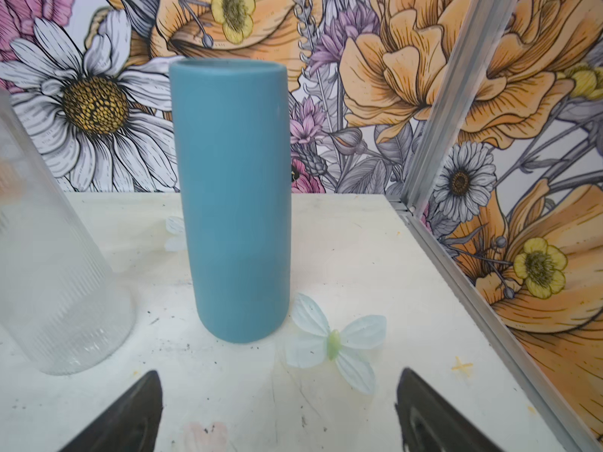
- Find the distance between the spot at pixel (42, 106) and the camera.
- 14.7 in
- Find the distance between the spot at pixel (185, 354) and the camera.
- 9.0 in
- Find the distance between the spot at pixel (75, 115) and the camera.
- 15.3 in
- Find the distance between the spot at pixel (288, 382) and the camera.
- 8.7 in
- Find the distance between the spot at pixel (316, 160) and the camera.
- 19.2 in
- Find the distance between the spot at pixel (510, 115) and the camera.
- 14.4 in
